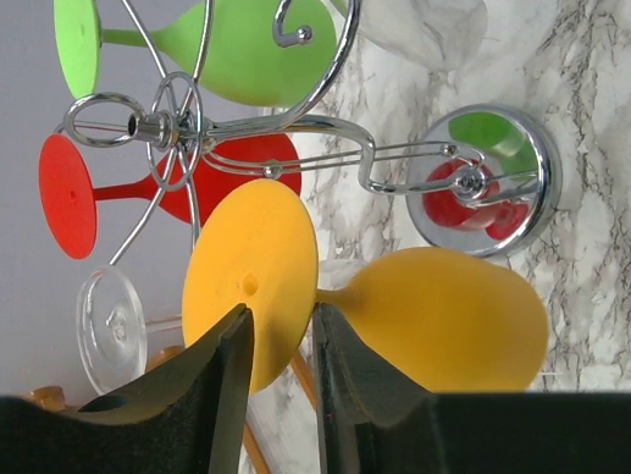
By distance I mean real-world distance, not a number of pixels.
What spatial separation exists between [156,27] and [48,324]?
14.60 inches

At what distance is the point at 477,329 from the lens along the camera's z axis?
19.9 cm

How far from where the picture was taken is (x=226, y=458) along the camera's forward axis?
0.098 meters

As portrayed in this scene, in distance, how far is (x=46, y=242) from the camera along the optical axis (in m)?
0.527

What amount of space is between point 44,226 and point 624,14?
582 mm

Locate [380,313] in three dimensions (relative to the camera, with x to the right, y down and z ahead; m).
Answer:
(0.026, 0.030, 0.189)

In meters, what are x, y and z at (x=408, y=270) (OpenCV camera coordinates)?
(0.040, 0.015, 0.209)

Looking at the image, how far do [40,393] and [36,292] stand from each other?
0.376 feet

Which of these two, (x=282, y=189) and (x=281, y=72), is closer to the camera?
(x=282, y=189)

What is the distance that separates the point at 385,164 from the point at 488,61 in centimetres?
14.5

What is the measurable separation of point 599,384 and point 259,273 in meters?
0.354

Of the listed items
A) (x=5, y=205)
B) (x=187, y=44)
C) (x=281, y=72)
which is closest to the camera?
(x=187, y=44)

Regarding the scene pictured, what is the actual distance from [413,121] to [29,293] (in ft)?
1.514

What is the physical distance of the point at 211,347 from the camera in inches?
4.02

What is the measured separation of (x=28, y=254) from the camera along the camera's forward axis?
20.30 inches

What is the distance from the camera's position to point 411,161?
19.74 inches

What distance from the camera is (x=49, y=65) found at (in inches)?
19.65

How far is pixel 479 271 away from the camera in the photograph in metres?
0.227

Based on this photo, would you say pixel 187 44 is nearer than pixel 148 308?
Yes

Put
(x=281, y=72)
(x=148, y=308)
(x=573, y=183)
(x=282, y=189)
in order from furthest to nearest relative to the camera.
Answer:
(x=148, y=308)
(x=573, y=183)
(x=281, y=72)
(x=282, y=189)

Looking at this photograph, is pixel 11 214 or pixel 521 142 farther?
pixel 11 214

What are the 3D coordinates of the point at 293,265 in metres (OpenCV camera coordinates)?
(-0.007, 0.009, 0.151)

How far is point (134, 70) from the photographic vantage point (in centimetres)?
56.2
